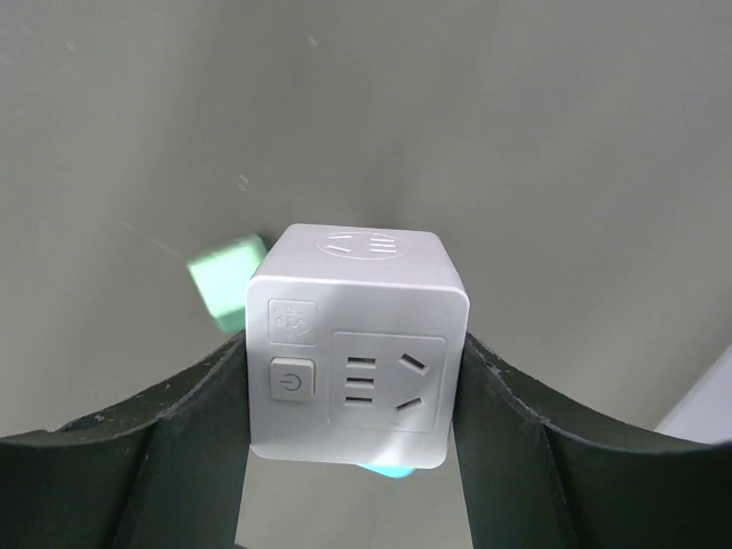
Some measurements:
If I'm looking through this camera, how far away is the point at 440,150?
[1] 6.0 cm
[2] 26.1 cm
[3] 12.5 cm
2
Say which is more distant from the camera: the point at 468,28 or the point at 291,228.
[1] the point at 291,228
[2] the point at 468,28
2
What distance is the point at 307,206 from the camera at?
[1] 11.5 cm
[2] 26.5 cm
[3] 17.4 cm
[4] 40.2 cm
2
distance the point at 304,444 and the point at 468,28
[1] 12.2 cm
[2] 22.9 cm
2
